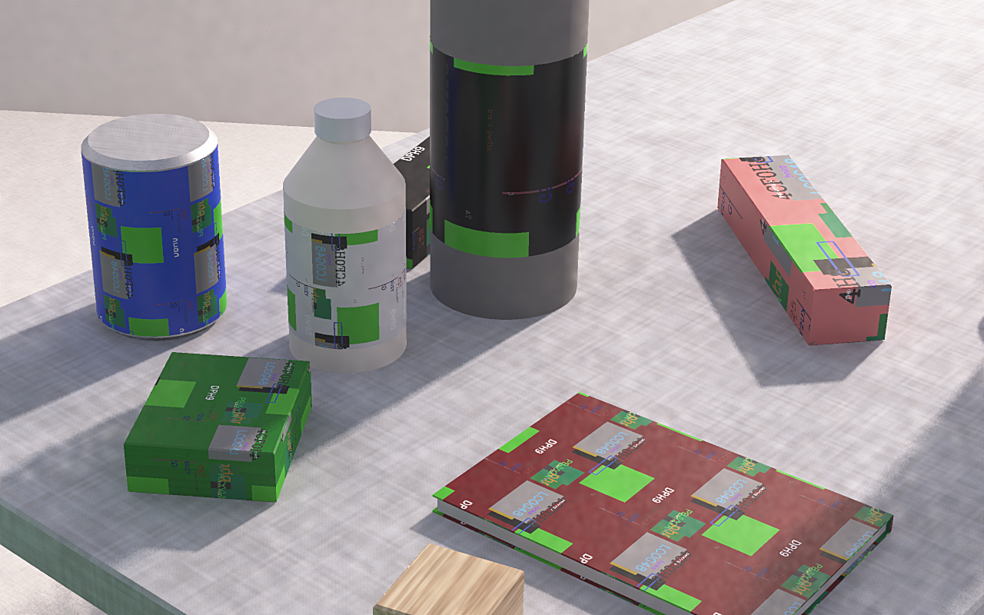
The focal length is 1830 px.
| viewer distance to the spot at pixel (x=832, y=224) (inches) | 43.0 |
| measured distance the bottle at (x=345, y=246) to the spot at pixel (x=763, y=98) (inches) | 19.9 |
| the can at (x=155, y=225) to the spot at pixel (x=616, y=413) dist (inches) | 10.6 |
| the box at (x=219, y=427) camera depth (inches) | 35.2 |
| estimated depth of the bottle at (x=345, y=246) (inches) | 37.9 |
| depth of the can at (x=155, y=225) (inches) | 39.0 |
